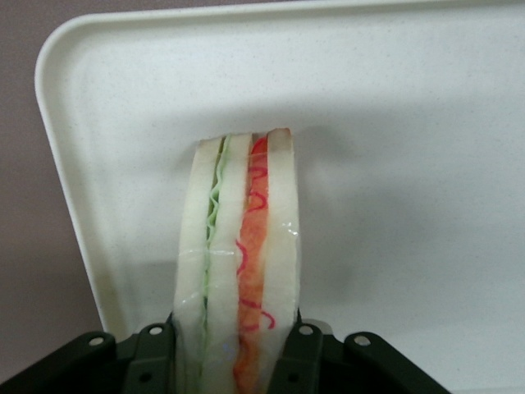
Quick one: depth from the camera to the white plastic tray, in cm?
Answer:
16.2 cm.
